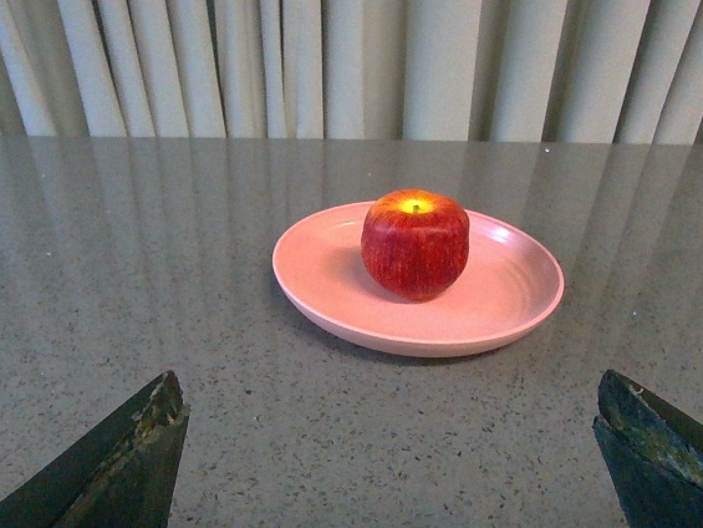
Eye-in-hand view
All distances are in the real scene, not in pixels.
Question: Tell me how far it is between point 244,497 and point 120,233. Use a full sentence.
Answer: In the real scene, point 244,497 and point 120,233 are separated by 301 millimetres, point to point.

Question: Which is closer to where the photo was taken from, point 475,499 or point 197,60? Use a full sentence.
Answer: Comparing point 475,499 with point 197,60, the nearer to the camera is point 475,499.

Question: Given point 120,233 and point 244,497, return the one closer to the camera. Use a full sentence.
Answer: Out of point 120,233 and point 244,497, closest to the camera is point 244,497.

